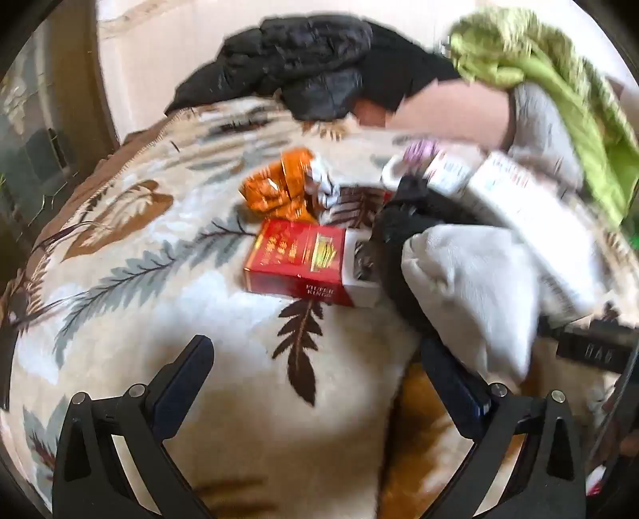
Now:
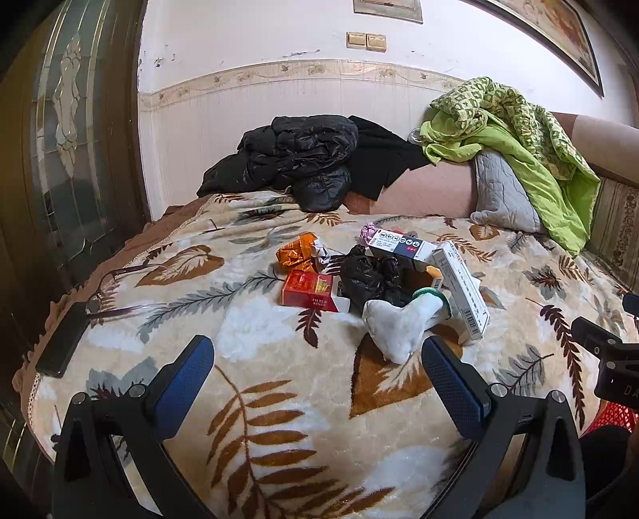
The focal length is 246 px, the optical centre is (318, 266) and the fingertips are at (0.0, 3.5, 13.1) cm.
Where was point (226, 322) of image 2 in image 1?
[152, 333]
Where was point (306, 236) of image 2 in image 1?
[294, 156]
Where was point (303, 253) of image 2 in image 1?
[290, 186]
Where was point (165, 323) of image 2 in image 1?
[80, 331]
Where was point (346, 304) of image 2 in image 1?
[373, 294]
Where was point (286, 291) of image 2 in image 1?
[254, 271]
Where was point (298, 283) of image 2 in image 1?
[279, 247]
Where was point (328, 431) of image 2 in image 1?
out of view
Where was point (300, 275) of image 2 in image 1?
[283, 228]
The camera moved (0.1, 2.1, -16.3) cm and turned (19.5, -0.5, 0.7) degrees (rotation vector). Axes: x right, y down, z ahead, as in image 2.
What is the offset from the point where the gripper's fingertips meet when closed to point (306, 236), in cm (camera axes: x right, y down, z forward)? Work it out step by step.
Same point in image 1: (294, 156)
Lens distortion: too large to triangulate
Estimated depth ≈ 34.8 cm
Right of the camera = (x − centre x) × depth / focal length = (306 − 318) × 34.8 / 246 = -1.7 cm
Down from the camera = (y − centre y) × depth / focal length = (236 − 266) × 34.8 / 246 = -4.2 cm
From the fingertips = (right, down, depth) − fingertips = (-1.7, -4.2, 34.8) − (0.0, 3.5, 13.1) = (-1.7, -7.7, 21.7) cm
Between the fingers? no
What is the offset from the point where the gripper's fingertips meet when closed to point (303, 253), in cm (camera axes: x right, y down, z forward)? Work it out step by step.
Same point in image 1: (290, 186)
Lens distortion: too large to triangulate
Estimated depth ≈ 34.8 cm
Right of the camera = (x − centre x) × depth / focal length = (303 − 318) × 34.8 / 246 = -2.1 cm
Down from the camera = (y − centre y) × depth / focal length = (253 − 266) × 34.8 / 246 = -1.8 cm
From the fingertips = (right, down, depth) − fingertips = (-2.1, -1.8, 34.8) − (0.0, 3.5, 13.1) = (-2.1, -5.3, 21.7) cm
Between the fingers? no
